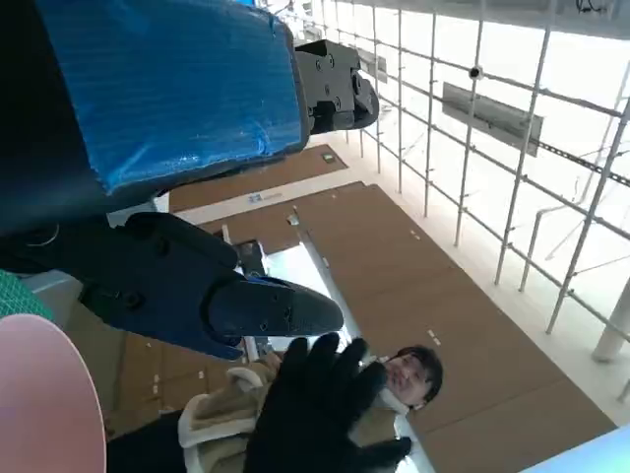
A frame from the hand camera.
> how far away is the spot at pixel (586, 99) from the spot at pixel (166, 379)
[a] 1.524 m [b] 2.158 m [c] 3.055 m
[c]
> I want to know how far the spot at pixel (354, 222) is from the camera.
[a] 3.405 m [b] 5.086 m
[a]
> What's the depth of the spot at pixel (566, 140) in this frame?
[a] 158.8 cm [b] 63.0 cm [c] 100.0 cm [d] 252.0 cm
[d]
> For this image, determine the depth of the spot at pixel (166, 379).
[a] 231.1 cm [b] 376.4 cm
[a]
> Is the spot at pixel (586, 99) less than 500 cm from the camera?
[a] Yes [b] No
[a]
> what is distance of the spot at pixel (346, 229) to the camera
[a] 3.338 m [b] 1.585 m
[a]
